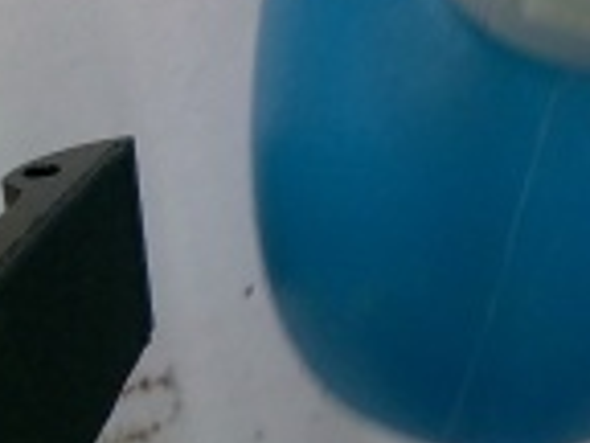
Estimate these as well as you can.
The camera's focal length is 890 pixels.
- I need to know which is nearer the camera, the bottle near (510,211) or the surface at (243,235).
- the bottle near (510,211)
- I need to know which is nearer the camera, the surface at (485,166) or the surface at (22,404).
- the surface at (22,404)
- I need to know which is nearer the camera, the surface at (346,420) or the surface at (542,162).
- the surface at (542,162)
